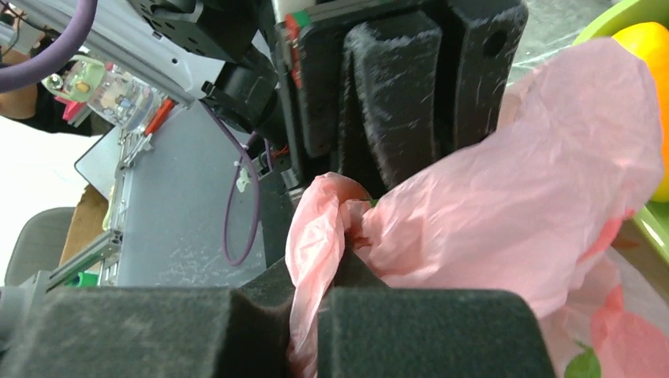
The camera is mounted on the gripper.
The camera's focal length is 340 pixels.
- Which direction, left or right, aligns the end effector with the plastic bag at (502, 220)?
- Right
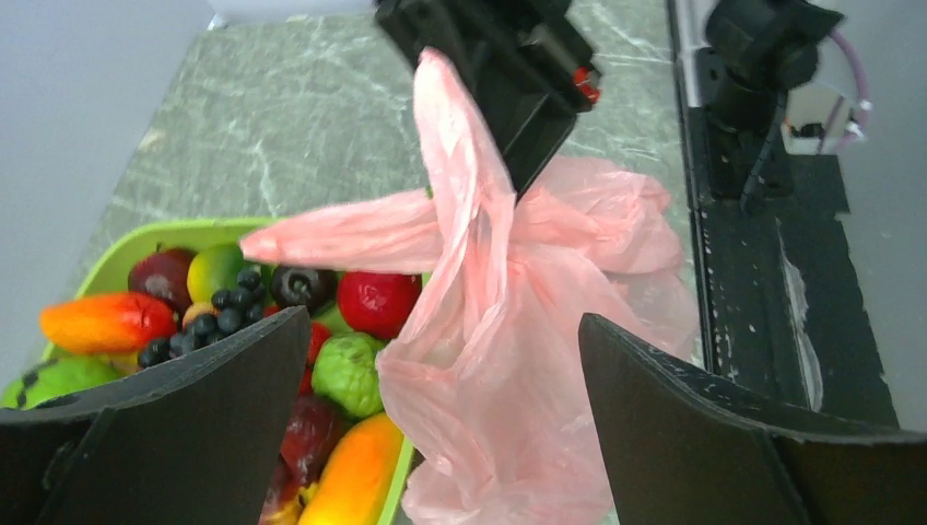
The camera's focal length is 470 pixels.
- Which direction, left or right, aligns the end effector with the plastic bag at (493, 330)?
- Right
